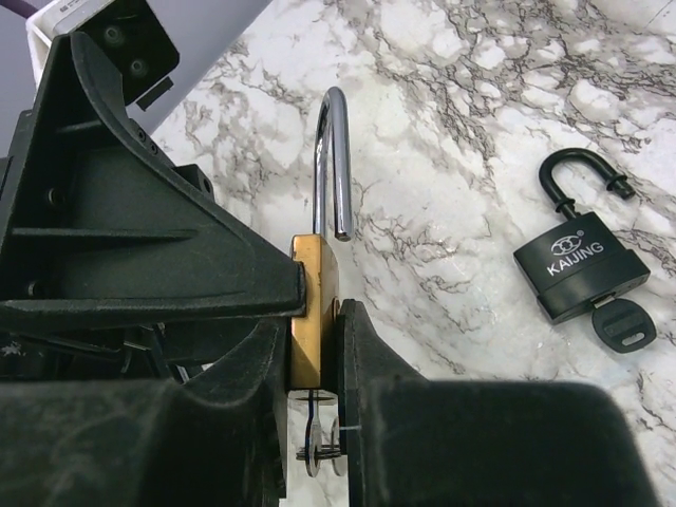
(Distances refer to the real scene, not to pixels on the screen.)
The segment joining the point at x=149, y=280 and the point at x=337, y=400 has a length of 0.066m.
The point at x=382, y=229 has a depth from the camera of 0.328m.
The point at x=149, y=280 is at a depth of 0.123m.
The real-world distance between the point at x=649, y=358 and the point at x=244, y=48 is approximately 0.495m.
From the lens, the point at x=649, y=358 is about 0.227m away.
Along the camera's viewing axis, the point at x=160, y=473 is 0.038m out.
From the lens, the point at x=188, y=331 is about 0.169m away.
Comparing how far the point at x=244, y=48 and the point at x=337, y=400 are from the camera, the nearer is the point at x=337, y=400.
